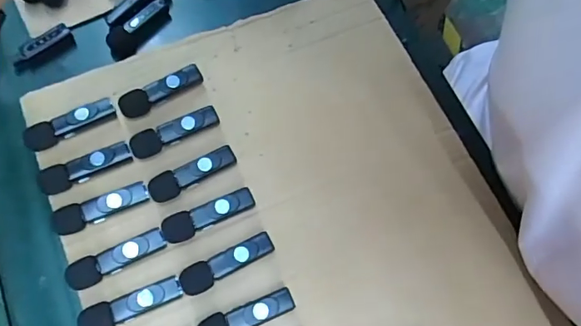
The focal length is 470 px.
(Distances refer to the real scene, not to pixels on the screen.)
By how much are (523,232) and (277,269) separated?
0.16m

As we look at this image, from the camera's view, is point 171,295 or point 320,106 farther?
point 320,106

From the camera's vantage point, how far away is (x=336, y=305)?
32.4 centimetres

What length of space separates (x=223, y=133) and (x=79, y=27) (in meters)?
0.19

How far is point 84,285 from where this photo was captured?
0.30m

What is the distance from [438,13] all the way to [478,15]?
0.33 m

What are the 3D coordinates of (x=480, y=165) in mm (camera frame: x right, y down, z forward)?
(146, 2, 372)

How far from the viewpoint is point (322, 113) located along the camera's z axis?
0.37 metres

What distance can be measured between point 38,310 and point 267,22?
287 millimetres

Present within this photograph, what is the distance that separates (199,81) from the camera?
0.36m

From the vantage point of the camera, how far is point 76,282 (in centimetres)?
30.1

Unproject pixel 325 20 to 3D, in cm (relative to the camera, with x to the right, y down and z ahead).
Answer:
(2.9, -11.9, 39.6)

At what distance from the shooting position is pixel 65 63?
40.9cm

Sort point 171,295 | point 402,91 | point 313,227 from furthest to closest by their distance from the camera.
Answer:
point 402,91
point 313,227
point 171,295

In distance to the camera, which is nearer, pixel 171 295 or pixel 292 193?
pixel 171 295

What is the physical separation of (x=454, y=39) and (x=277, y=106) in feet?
3.40

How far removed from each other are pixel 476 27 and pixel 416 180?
1100 millimetres

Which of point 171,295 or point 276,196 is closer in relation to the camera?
point 171,295

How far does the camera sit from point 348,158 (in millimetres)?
355

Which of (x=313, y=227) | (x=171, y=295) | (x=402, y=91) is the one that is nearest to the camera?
(x=171, y=295)

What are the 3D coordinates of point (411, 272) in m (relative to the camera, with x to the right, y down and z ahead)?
(0.083, 0.076, 0.333)

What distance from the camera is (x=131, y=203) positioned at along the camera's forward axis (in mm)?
320

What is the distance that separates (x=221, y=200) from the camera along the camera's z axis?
0.32 metres
